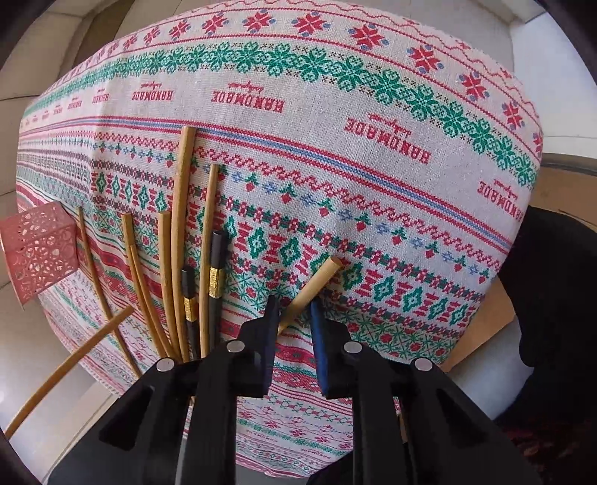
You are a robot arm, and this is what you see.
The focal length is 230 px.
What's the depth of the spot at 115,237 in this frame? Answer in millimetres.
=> 141mm.
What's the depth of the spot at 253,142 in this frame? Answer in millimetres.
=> 98mm.
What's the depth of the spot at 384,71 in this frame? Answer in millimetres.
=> 74mm.
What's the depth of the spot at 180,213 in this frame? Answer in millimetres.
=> 116mm.
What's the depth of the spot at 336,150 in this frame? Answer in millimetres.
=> 91mm.
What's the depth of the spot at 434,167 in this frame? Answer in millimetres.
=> 82mm.
